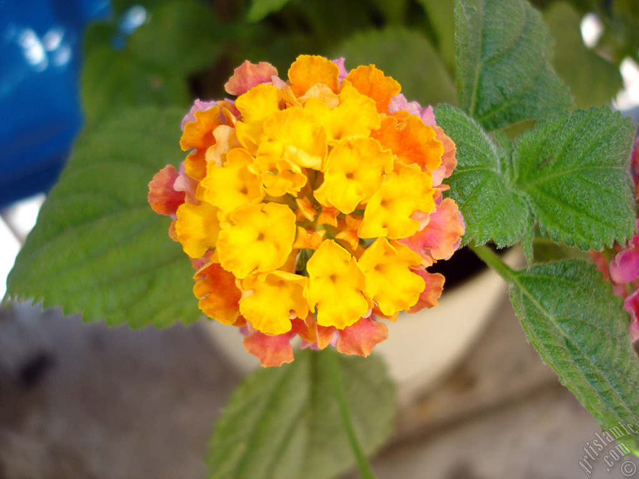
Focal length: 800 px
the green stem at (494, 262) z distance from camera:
120 millimetres
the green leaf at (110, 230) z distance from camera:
139 millimetres
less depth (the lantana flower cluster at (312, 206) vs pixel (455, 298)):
The lantana flower cluster at (312, 206)
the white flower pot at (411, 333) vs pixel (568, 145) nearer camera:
Pixel (568, 145)
